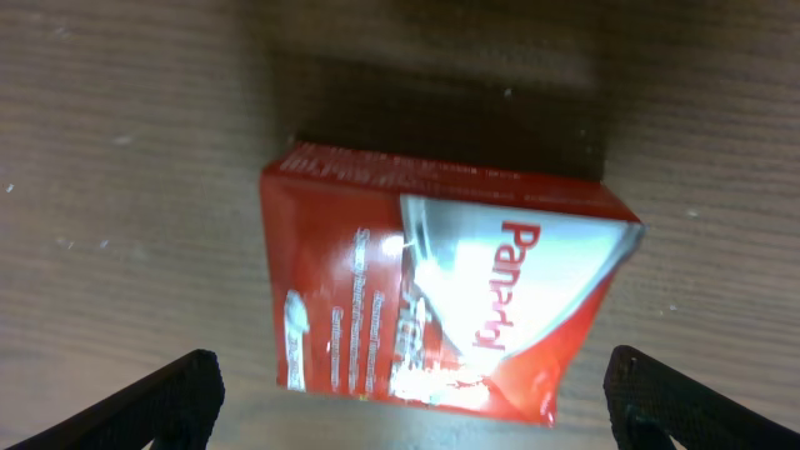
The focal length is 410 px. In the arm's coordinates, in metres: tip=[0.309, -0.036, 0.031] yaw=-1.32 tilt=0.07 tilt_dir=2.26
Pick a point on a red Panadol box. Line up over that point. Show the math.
Red Panadol box: at (445, 261)
Spot straight below the gripper: (402, 336)
Gap right in the picture ≈ 0.010 m
Gap up in the picture ≈ 0.024 m
Picture right, in the arm's axes = (cos(yaw), sin(yaw)) = (cos(-1.32), sin(-1.32)) = (0.248, -0.969)
Picture up, in the arm's axes = (-sin(yaw), cos(yaw)) = (0.969, 0.248)
Move = gap right × picture right + gap up × picture up = 0.010 × (0.248, -0.969) + 0.024 × (0.969, 0.248) = (0.026, -0.004) m
Target = tip + move = (0.309, -0.036) + (0.026, -0.004) = (0.335, -0.040) m
Length of the move = √(0.026² + (-0.004)²) = 0.026 m
Lined up to begin with (within 0.02 m)? 0.026 ≥ 0.02, so no
